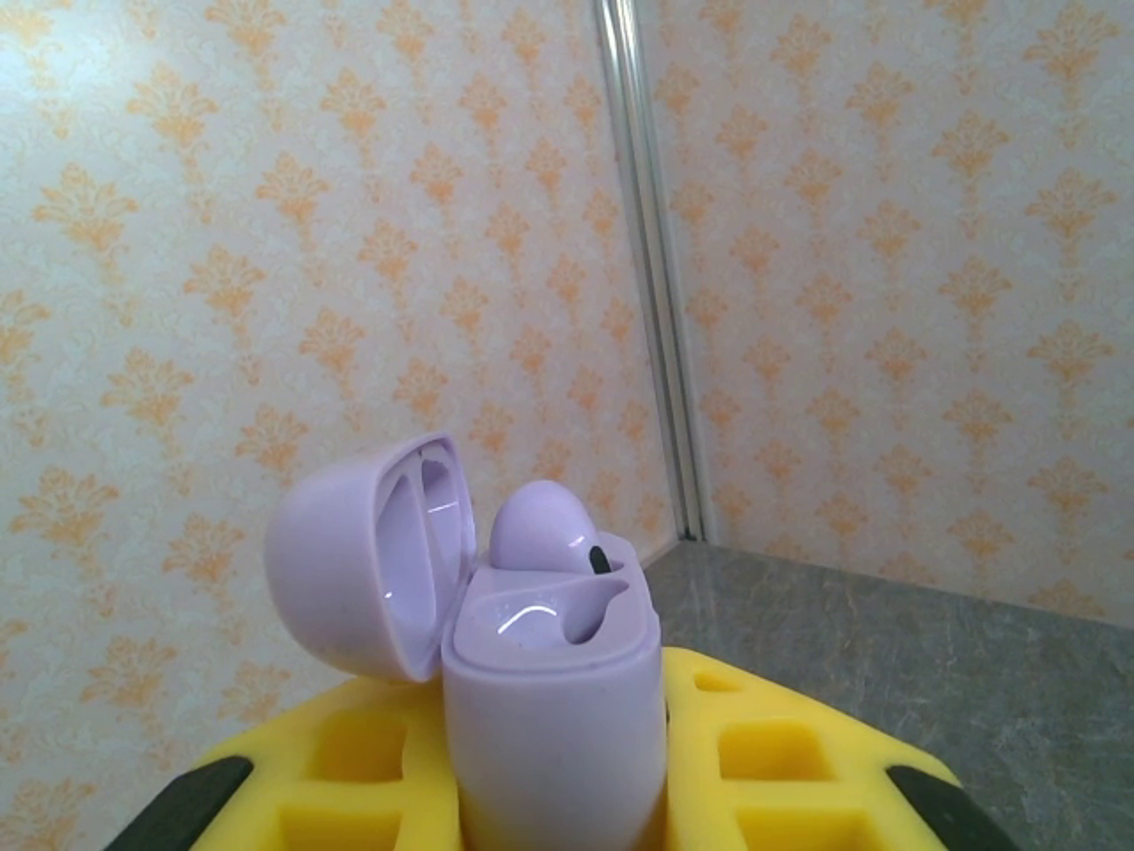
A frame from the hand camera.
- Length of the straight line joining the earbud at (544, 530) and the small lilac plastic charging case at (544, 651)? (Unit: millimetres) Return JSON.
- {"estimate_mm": 23}
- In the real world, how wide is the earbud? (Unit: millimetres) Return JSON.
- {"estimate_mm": 12}
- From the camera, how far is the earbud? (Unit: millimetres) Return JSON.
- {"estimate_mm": 80}
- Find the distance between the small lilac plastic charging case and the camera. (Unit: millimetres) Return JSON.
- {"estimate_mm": 58}
